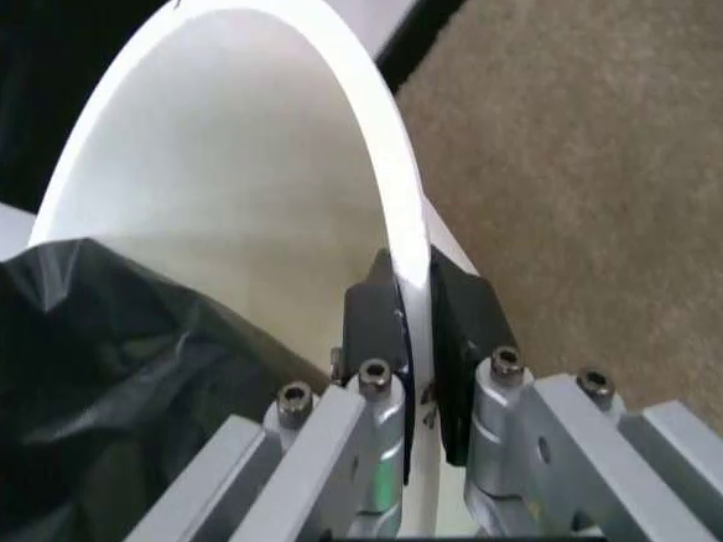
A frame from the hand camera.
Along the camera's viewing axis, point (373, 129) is 12.6 centimetres out.
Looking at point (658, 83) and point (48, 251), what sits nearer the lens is point (48, 251).
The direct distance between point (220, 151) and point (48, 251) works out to 10.0 centimetres.
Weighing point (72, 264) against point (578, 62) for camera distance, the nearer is point (72, 264).
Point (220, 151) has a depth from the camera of 21.1 centimetres.
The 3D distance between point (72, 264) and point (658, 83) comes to 43.6 centimetres.
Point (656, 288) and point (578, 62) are 17.1 centimetres apart.
